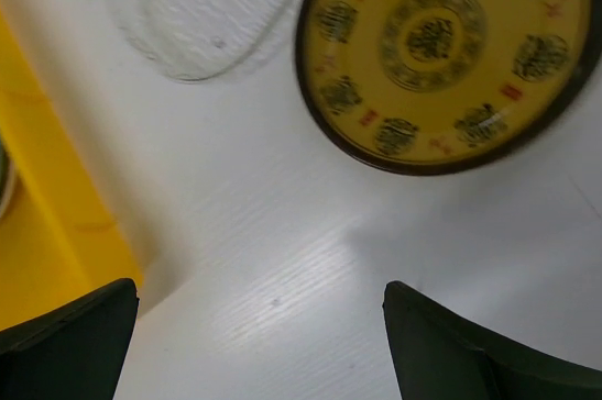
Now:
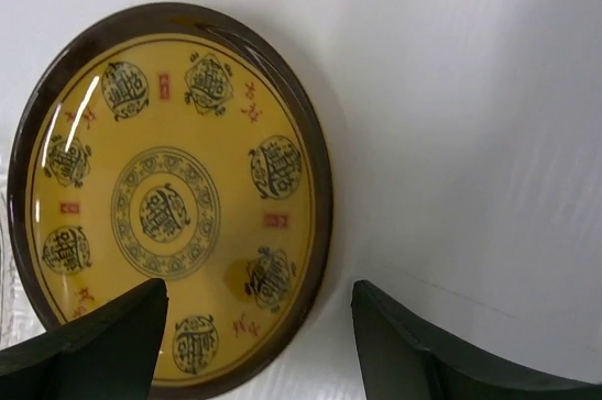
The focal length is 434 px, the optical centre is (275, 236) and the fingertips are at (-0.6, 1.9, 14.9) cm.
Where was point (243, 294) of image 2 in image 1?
[451, 125]
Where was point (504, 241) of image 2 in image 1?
out of view
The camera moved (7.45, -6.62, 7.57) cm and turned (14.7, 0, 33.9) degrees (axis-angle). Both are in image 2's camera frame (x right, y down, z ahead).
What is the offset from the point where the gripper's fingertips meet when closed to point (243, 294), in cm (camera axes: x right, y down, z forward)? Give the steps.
In image 1: (451, 125)
Lens distortion: small
With the camera's turn undone = (451, 125) rotated by (-14.7, 0, -33.9) degrees = (385, 159)
Disparity in x = 385 - 243 = 142 px
Pixels from centre = 385 - 275 = 110 px
Depth = (focal length * move right - pixels from centre * move ahead) / disparity = (434 * 7.45 - 110 * 7.57) / 142 = (3233.3 - 832.7) / 142 = 2400.6 / 142 = 16.9 cm
Right of the camera = (x - centre x) * depth / focal length = (243 - 275) * 16.9 / 434 = -1.2 cm
Down from the camera = (y - centre y) * depth / focal length = (294 - 236) * 16.9 / 434 = 2.3 cm
From the fingertips = (right, down, depth) - fingertips = (-1.2, 2.3, 16.9) - (-0.6, 1.9, 14.9) = (-0.6, 0.4, 2.0) cm
Is that point where the fingertips would close? maybe
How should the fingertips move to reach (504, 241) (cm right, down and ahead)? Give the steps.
In image 1: out of view, so can't triangulate
Estimated depth ≈ 13.3 cm
Right of the camera = (x - centre x) * depth / focal length = (504 - 275) * 13.3 / 434 = 7.0 cm
Down from the camera = (y - centre y) * depth / focal length = (241 - 236) * 13.3 / 434 = 0.2 cm
From the fingertips = (right, down, depth) - fingertips = (7.0, 0.2, 13.3) - (-0.6, 1.9, 14.9) = (7.6, -1.7, -1.6) cm
Is that point where the fingertips would close? no
